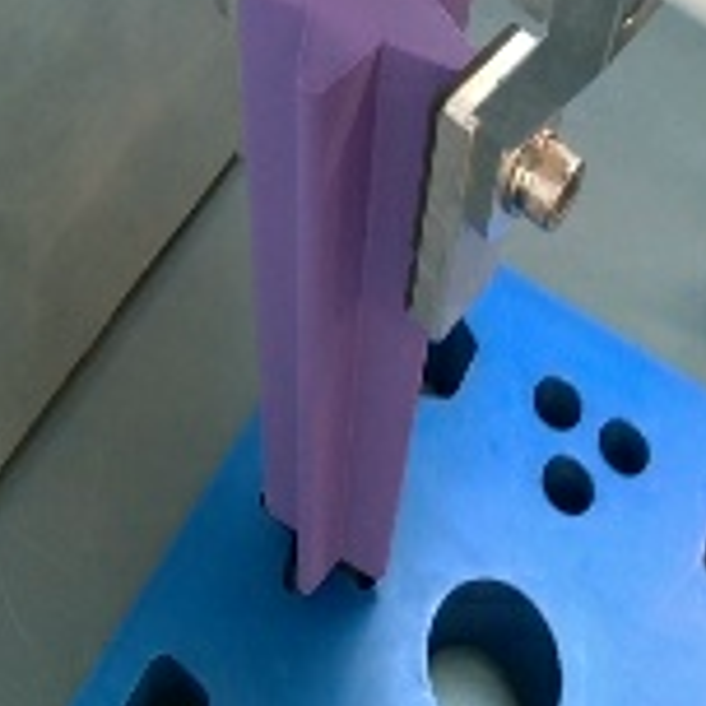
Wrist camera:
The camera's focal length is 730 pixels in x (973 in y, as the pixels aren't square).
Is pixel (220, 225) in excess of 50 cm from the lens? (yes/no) No
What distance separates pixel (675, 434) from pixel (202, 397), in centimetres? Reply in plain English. The actual distance between pixel (675, 434) and pixel (202, 397) is close to 19.8 cm.
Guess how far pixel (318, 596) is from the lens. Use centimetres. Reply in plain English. Pixel (318, 596) appears at a camera distance of 24.2 cm.
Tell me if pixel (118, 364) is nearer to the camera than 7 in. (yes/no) No
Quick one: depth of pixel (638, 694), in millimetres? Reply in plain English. Pixel (638, 694) sits 235 mm from the camera.
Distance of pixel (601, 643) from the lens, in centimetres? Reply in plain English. Along the camera's viewing axis, pixel (601, 643) is 24.1 cm out.
